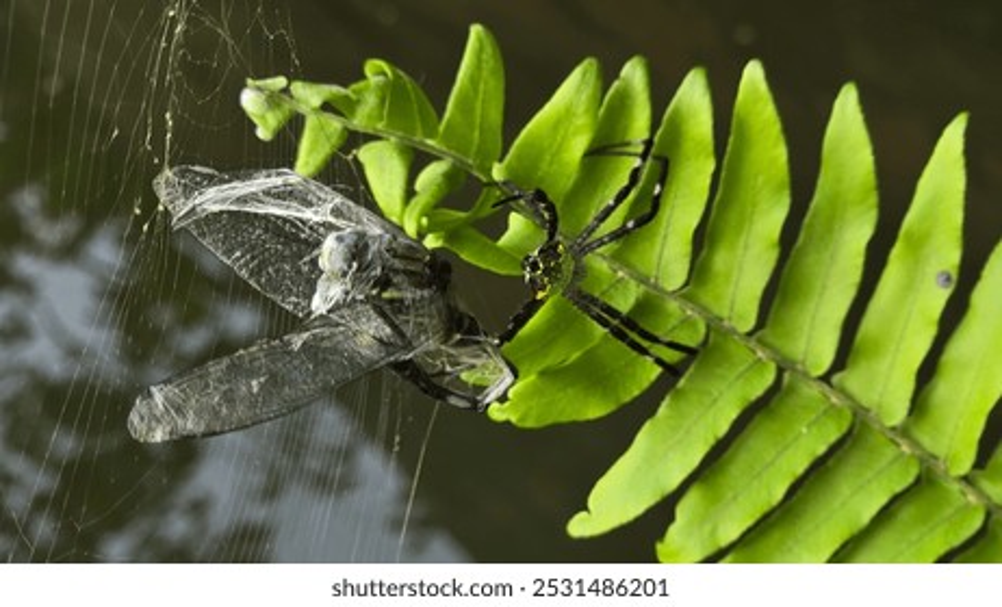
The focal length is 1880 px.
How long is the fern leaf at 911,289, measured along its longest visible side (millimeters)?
44 mm.
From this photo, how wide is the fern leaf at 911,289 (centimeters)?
1.0 cm.
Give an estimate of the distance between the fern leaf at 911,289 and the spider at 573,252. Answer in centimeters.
4.9 cm.
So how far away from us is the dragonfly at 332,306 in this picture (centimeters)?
24.9 cm.
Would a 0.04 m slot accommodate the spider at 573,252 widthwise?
Yes.
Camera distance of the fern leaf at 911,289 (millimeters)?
273 mm.
